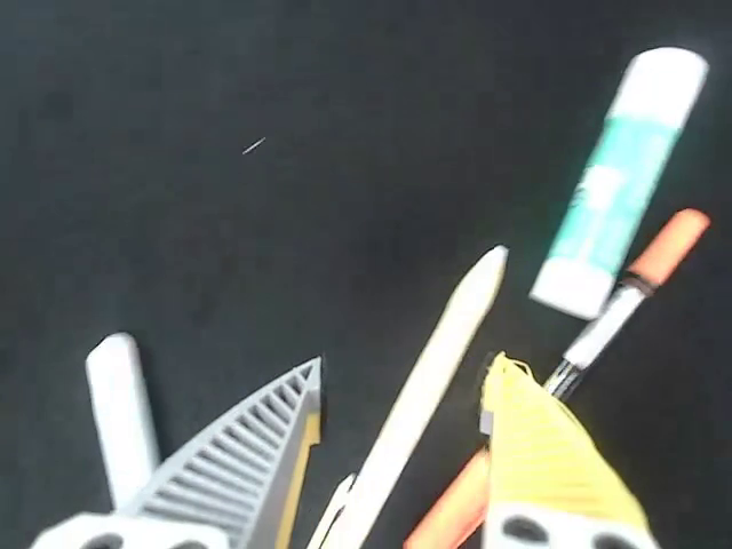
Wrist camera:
- the glue stick seen at <618, 206> z-depth: 16 cm
- the spot at pixel <458, 225> z-depth: 17 cm
- the cream pen seen at <429, 383> z-depth: 17 cm
- the white stick seen at <120, 418> z-depth: 16 cm
- the orange-capped marker seen at <623, 302> z-depth: 17 cm
- the spot at pixel <563, 29> z-depth: 17 cm
- distance between the white stick seen at <120, 418> and the cream pen seen at <429, 383>: 10 cm
- depth to the spot at pixel <149, 284>: 17 cm
